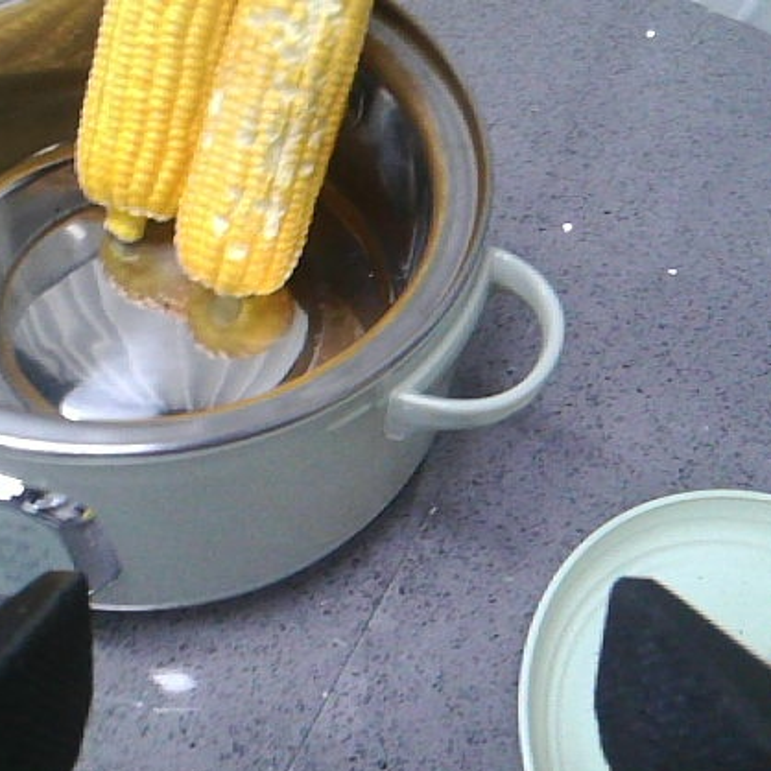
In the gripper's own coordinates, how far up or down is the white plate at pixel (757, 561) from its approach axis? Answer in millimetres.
The up/down offset of the white plate at pixel (757, 561) from the tool axis, in gripper coordinates, is 122 millimetres down.

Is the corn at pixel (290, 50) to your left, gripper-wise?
Yes

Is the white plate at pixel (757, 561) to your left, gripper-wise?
No

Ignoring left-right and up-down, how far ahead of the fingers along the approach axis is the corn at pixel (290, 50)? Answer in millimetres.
Only counting the approach direction, the corn at pixel (290, 50) is forward of the fingertip plane by 234 millimetres.

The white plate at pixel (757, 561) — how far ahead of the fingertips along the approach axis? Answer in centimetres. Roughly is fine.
The gripper's remaining advance to be level with the white plate at pixel (757, 561) is 23 centimetres.

